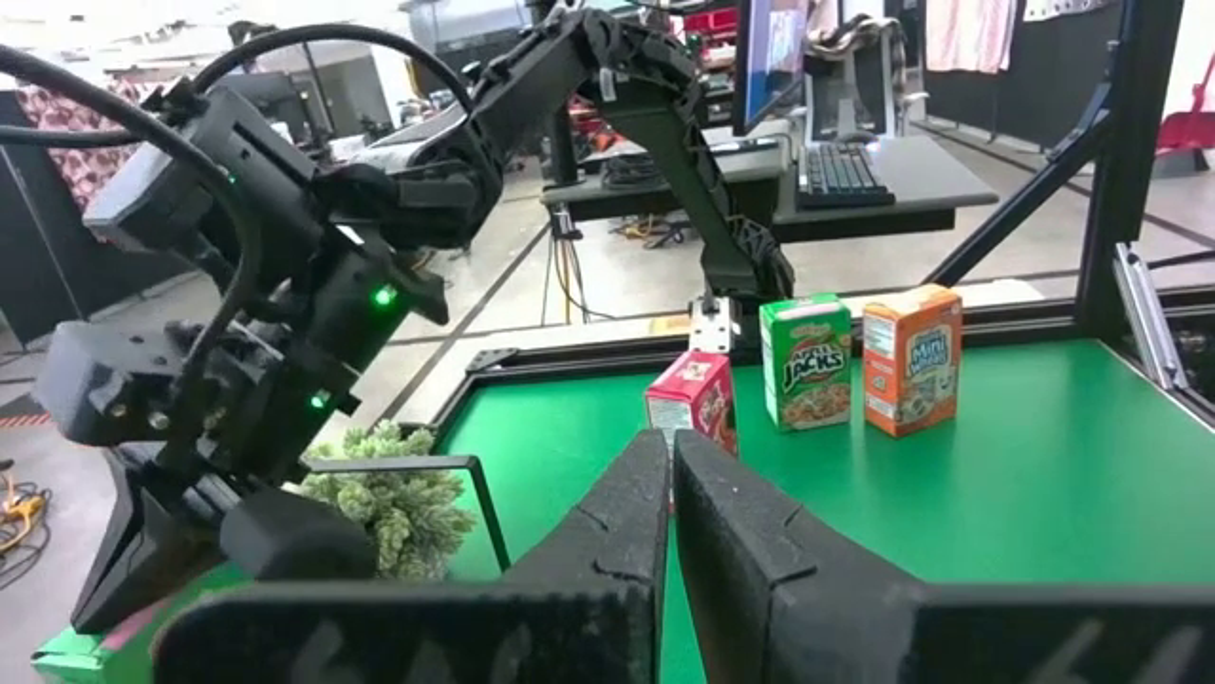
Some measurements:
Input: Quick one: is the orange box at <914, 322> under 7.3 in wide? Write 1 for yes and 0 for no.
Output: 1
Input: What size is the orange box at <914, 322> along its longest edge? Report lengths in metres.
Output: 0.128
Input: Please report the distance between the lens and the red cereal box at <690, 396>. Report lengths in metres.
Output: 0.459
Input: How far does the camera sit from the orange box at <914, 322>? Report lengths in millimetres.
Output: 519
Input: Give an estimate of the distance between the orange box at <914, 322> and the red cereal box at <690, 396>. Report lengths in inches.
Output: 8.4
